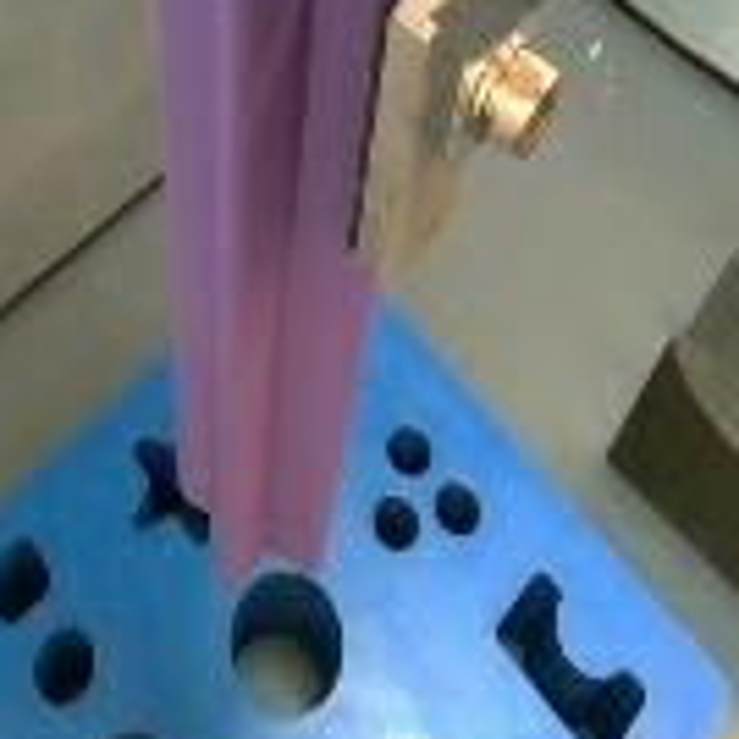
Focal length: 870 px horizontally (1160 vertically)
depth of point <289, 366>:
7.3 in
point <410, 339>–point <449, 449> distance:
1.7 in
estimated depth of point <35, 30>:
16.6 in
closer: point <410, 339> or point <421, 636>:
point <421, 636>
depth at point <449, 449>:
14.9 in
point <537, 256> depth estimate:
19.7 in
camera depth of point <532, 548>:
14.3 in
